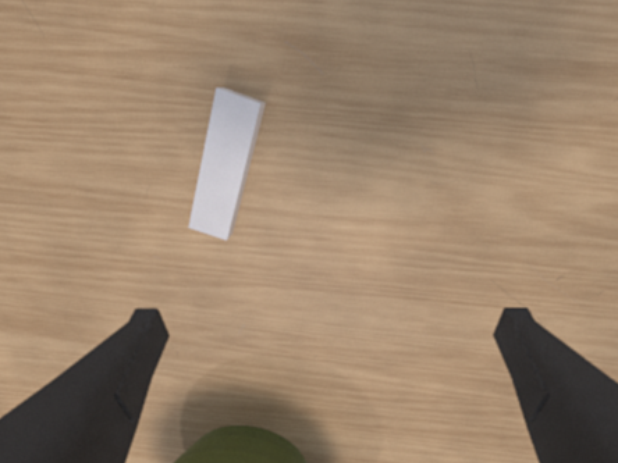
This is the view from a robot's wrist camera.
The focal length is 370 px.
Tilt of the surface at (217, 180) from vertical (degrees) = 90
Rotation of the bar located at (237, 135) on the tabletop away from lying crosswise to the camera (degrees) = 72
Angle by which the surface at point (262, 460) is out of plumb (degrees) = 18
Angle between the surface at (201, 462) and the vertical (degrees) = 16
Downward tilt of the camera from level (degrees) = 68
